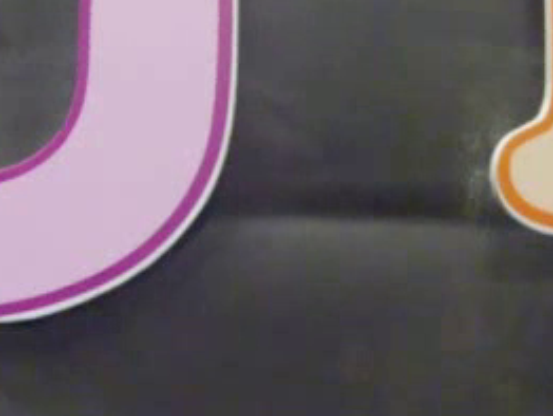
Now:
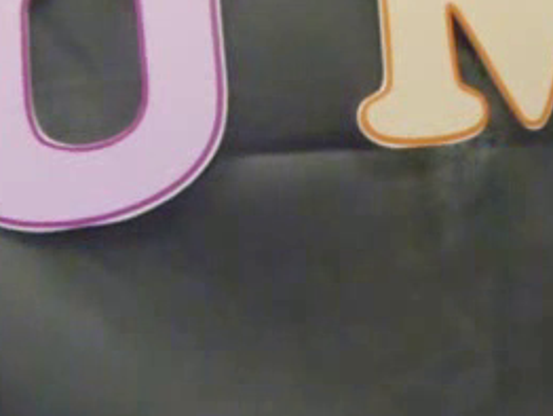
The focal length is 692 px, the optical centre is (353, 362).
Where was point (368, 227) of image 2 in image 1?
[473, 364]
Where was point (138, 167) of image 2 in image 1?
[66, 223]
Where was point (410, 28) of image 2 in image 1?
out of view
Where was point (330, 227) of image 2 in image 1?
[406, 361]
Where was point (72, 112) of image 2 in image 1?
out of view
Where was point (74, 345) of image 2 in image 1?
out of view
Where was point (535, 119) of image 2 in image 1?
out of view
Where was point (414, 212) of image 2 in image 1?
out of view
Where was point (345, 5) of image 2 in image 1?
out of view
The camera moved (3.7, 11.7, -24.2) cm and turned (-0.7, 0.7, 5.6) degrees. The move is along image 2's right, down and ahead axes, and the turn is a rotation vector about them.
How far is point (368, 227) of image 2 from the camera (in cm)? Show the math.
In image 1: (473, 364)
Lens distortion: too large to triangulate
Estimated depth ≈ 54.4 cm
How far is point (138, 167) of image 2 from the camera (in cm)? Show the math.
In image 1: (66, 223)
Lens distortion: too large to triangulate
Estimated depth ≈ 50.1 cm
